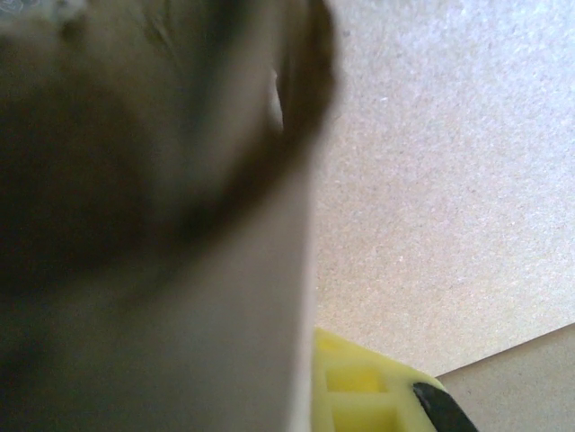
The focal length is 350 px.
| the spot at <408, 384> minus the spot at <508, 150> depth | -13 centimetres |
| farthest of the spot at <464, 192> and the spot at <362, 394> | the spot at <464, 192> |
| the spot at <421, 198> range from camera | 19 centimetres |
